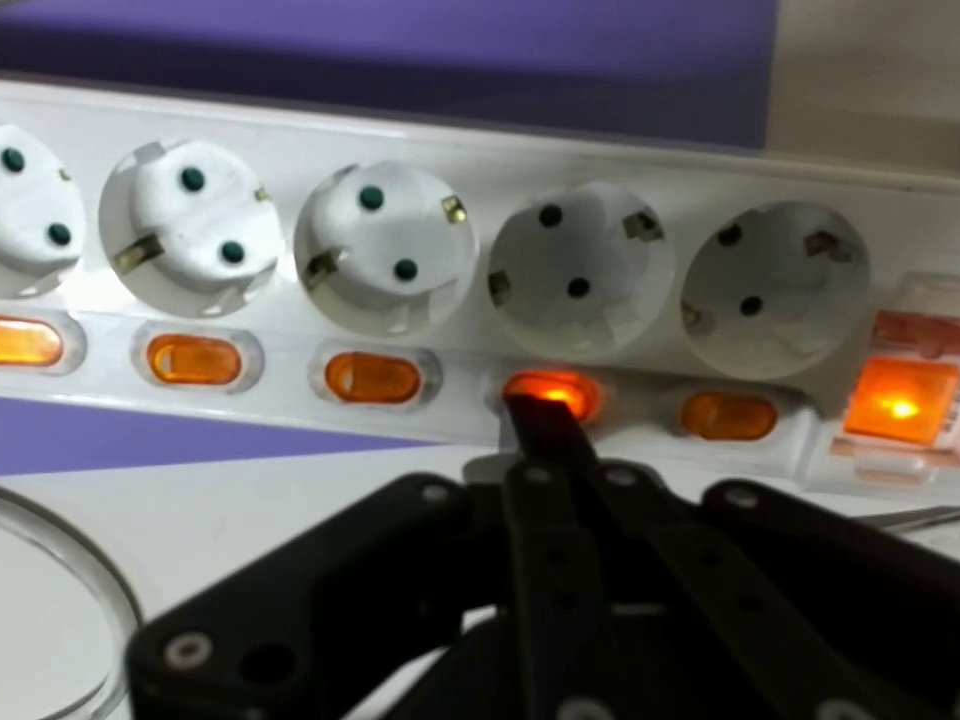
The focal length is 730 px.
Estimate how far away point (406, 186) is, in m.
0.169
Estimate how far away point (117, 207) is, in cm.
16.4
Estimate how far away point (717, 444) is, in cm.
17.7
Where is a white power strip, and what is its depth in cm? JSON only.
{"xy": [284, 327], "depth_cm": 16.7}
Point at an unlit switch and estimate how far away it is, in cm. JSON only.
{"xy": [730, 415], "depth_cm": 17.2}
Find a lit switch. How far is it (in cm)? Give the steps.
Location: (577, 392)
Edges: (515, 375), (600, 404)
Apparent size = √((600 − 515)² + (404 − 375)²) = 90 px
Actual size ≈ 2.1 cm
Depth = focal length × actual size / apparent size = 730 × 2.1 / 90 = 17.0 cm
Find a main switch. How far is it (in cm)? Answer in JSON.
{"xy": [903, 401], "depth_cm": 16.9}
